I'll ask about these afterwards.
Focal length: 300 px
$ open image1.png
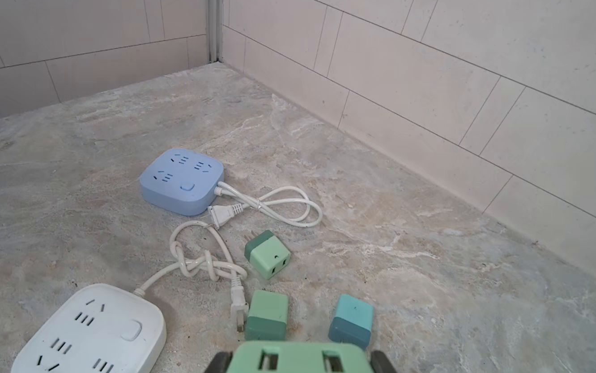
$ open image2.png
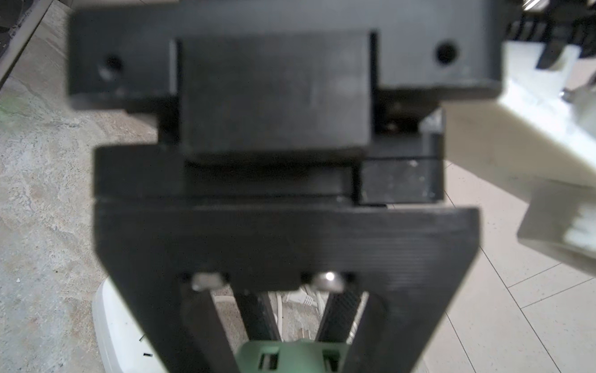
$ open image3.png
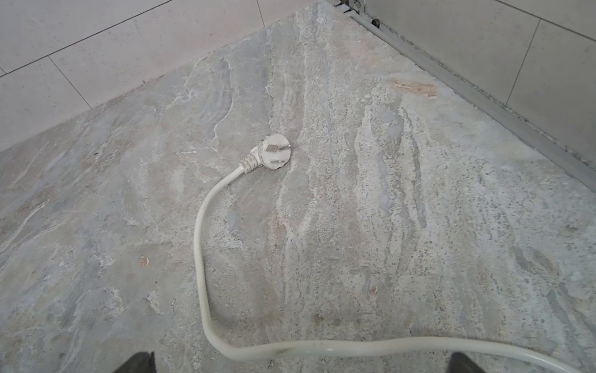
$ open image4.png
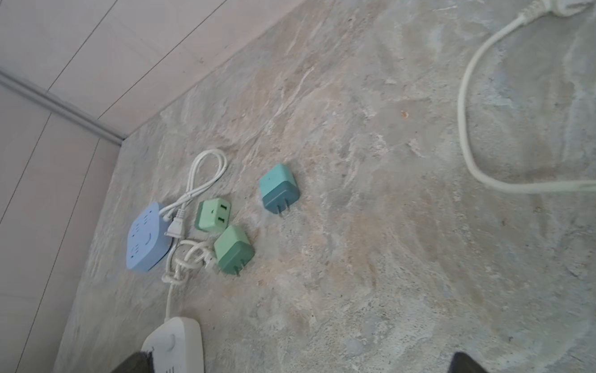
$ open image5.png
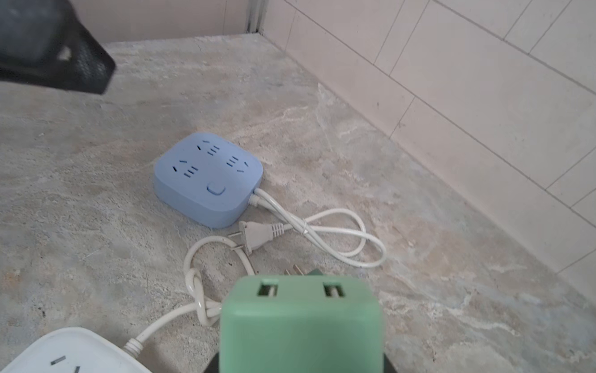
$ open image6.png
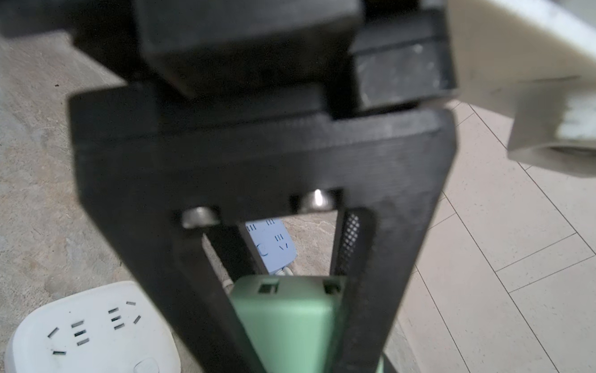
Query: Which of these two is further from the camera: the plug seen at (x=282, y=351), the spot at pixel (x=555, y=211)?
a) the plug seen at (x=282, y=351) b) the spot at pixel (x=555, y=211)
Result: b)
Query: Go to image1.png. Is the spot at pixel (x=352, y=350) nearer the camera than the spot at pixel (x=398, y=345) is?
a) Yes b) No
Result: a)
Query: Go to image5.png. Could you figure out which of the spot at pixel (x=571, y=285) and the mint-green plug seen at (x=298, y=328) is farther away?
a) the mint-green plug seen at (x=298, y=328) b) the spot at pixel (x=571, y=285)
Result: b)
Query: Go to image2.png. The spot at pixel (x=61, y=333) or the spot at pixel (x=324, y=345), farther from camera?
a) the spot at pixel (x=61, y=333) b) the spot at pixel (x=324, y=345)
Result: a)
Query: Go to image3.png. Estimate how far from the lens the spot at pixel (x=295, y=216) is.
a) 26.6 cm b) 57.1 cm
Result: a)
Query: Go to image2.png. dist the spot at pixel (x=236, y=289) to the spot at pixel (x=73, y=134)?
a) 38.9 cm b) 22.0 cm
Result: a)
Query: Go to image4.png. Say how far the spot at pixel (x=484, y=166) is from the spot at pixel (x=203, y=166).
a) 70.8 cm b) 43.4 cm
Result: b)
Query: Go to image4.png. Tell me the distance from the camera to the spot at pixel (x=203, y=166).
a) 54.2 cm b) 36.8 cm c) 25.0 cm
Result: a)
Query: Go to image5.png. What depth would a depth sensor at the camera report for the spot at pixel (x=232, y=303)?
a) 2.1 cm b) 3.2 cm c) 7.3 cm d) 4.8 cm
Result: c)
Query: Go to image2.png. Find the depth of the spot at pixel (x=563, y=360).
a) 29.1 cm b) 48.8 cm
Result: b)
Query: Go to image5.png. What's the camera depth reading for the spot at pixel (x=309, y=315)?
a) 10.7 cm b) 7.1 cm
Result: b)
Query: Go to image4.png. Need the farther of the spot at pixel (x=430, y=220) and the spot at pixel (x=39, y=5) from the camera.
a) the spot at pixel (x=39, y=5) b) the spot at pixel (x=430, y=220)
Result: a)
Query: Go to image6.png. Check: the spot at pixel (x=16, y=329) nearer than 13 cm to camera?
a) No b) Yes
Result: a)
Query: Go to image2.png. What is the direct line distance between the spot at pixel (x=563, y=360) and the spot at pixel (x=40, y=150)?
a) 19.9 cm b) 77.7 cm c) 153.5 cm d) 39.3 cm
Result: b)
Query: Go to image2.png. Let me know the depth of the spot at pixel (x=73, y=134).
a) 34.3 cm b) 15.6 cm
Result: a)
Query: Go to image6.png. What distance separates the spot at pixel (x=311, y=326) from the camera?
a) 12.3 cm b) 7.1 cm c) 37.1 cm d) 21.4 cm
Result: b)
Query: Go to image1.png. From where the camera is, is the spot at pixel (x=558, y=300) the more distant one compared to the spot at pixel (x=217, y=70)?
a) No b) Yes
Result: a)
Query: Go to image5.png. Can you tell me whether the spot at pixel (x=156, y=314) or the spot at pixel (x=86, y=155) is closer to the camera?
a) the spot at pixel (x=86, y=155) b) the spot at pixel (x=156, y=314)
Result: b)
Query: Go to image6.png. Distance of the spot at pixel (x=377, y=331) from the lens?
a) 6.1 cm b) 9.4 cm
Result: a)
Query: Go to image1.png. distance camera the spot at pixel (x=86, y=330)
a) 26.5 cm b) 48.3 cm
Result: a)
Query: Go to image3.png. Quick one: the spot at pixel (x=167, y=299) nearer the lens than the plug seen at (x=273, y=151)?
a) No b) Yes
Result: b)
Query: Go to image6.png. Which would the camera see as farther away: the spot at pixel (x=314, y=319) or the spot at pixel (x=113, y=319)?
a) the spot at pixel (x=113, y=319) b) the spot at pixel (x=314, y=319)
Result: a)
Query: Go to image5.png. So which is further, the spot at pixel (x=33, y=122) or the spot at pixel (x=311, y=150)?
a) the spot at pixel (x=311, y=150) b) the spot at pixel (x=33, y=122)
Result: a)
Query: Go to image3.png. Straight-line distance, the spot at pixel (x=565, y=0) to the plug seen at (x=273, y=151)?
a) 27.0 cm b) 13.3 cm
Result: a)
